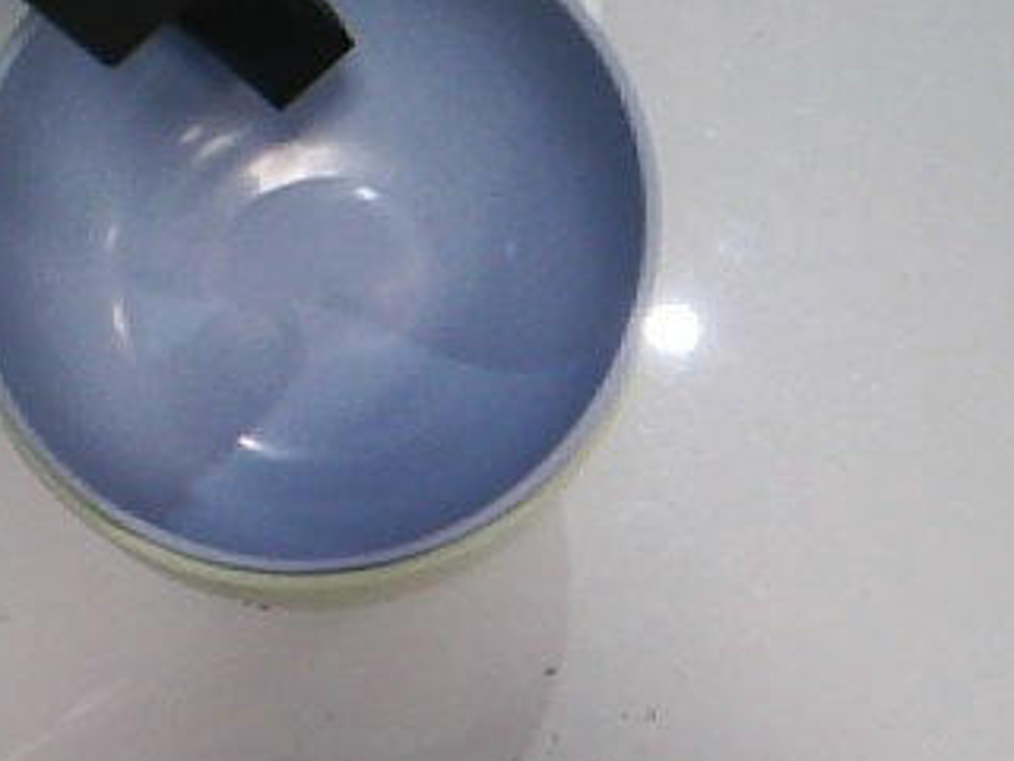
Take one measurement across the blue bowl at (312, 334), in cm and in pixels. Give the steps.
Actual size ≈ 13.5 cm
Edge pixels: (13, 418), (612, 61)
Apparent size = √((612 − 13)² + (418 − 61)²) = 697 px
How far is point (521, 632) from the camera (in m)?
0.345
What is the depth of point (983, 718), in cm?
33.3
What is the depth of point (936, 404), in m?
0.363
